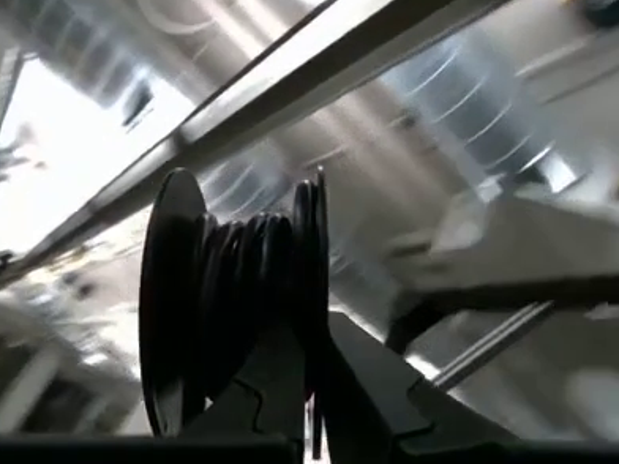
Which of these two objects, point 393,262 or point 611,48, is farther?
point 393,262

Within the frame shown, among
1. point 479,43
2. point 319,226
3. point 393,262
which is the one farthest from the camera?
point 393,262

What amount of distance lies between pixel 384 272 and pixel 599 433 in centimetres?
160.8

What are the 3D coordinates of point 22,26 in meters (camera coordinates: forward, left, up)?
(2.474, 1.456, 1.048)

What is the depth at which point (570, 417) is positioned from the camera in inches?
133.54

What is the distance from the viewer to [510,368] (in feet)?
11.191

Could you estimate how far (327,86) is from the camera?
1.346 meters

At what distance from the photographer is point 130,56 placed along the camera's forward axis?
247.1 cm

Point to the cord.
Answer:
(253, 275)

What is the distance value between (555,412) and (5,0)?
3985 millimetres

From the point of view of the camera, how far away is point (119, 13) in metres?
2.466

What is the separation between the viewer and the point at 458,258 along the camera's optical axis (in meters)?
2.307

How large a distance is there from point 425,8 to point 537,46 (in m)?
1.081

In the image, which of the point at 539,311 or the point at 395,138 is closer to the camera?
the point at 539,311

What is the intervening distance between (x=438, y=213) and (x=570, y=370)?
166.7 centimetres

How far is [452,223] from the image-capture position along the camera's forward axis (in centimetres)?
238.3

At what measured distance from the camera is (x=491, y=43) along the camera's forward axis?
1617mm

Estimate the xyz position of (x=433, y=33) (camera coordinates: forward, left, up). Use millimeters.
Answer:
(1116, -256, 416)
